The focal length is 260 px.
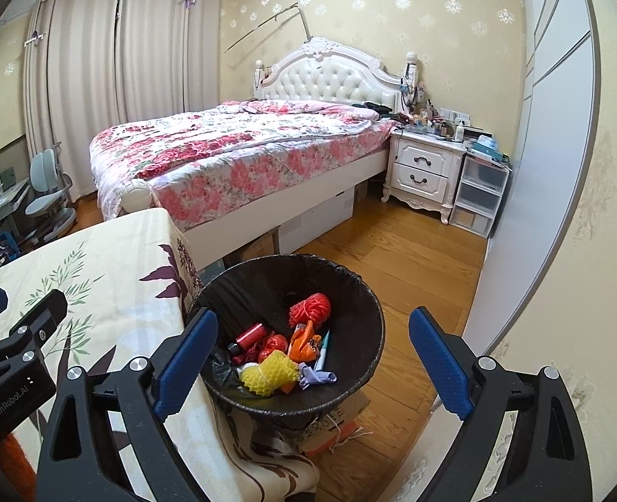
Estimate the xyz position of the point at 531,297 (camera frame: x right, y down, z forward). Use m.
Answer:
(0.379, 0.084, 0.314)

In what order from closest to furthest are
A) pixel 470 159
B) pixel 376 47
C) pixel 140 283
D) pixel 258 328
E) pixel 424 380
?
pixel 140 283 < pixel 258 328 < pixel 424 380 < pixel 470 159 < pixel 376 47

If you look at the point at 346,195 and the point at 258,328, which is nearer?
the point at 258,328

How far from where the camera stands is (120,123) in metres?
1.984

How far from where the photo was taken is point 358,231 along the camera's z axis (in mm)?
1559

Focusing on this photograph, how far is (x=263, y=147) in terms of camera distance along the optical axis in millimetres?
916

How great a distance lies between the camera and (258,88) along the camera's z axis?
8.448 ft

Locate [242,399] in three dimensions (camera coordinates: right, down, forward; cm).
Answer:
(-7.6, 17.0, 25.3)

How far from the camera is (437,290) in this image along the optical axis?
3.712 ft

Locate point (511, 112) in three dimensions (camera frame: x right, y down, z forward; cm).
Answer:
(148.4, -100.0, 124.3)

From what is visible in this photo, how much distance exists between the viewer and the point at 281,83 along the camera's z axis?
2325mm

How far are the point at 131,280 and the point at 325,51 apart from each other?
249.9 centimetres

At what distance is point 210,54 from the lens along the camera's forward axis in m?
2.383

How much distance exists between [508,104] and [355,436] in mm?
2178

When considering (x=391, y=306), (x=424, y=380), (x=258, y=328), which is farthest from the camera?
(x=391, y=306)

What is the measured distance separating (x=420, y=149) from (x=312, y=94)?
4.250 feet

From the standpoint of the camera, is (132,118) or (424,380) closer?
(424,380)

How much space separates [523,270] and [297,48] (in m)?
2.798

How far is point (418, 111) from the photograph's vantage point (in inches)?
67.11

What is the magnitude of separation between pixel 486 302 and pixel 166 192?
107.8cm

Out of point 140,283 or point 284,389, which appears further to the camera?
point 284,389

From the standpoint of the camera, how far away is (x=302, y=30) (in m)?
1.941

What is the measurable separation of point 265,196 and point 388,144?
109.8cm
